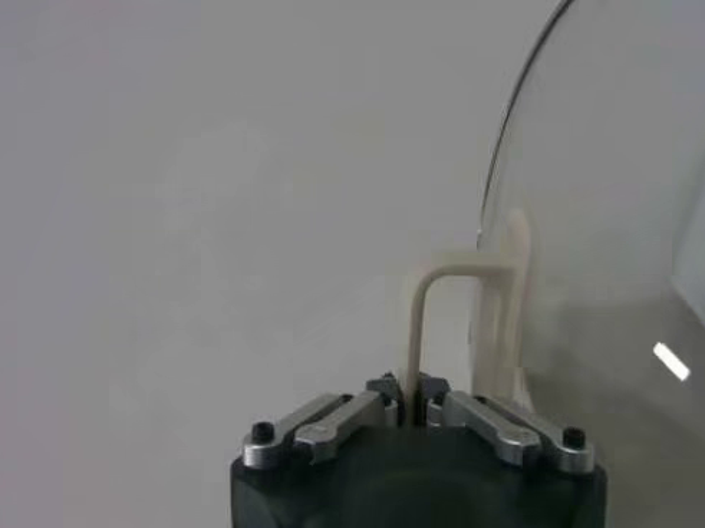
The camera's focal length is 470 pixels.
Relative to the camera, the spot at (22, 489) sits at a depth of 63.9cm.
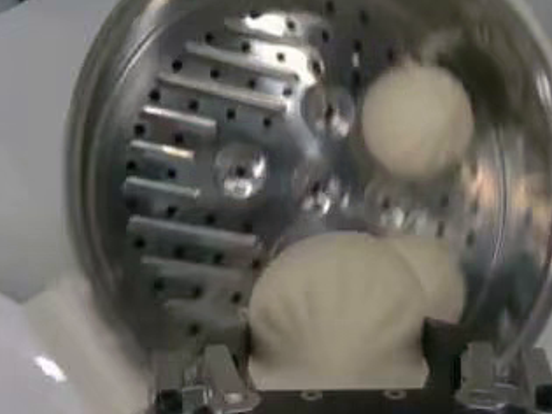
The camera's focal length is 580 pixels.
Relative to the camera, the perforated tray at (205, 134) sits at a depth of 37.4cm.
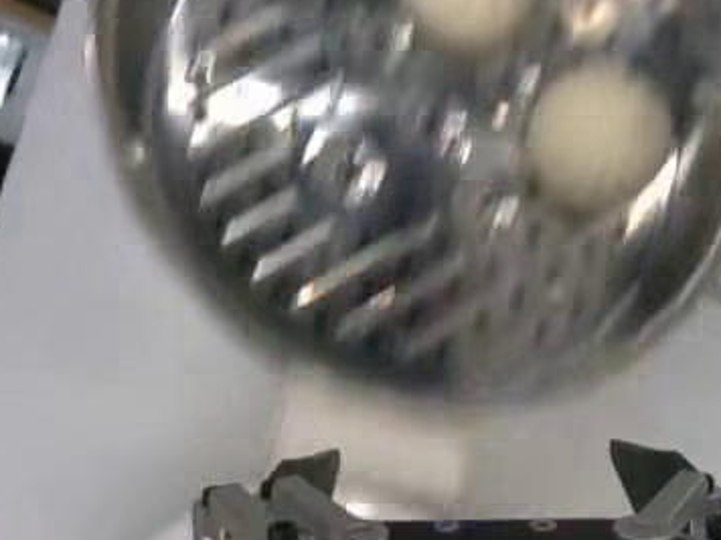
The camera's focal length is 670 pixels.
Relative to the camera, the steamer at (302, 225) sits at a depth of 34.3cm.
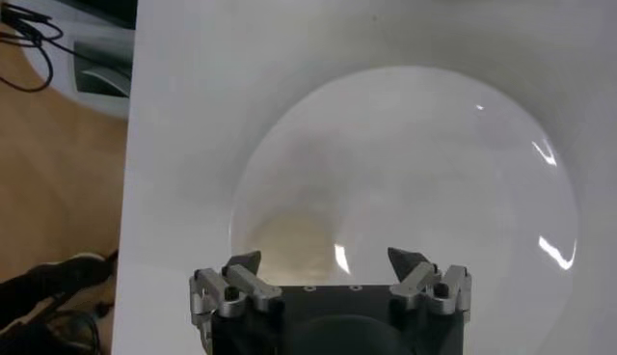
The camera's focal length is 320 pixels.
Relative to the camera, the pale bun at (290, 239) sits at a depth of 30.2cm.
